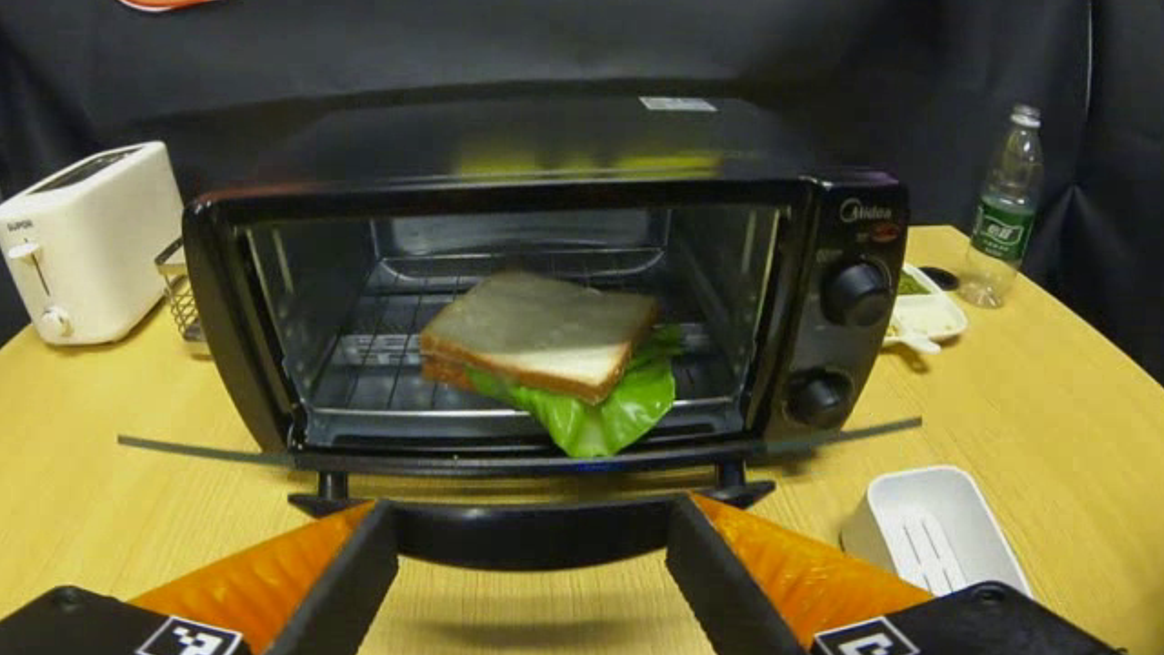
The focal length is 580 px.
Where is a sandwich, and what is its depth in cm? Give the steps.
Pixel: (553, 346)
Edges: (420, 339), (673, 388)
Size in the image = √((673 − 420)² + (388 − 339)²) = 258 px
Real size ≈ 13.4 cm
Depth = focal length × real size / size in the image = 580 × 13.4 / 258 = 30.1 cm
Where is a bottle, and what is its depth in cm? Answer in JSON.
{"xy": [1013, 177], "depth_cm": 37.5}
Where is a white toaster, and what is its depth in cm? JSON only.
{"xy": [84, 231], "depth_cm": 36.4}
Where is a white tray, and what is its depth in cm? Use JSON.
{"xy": [924, 532], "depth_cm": 22.4}
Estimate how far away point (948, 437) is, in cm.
29.5
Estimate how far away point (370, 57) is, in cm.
56.2
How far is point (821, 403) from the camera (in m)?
0.256
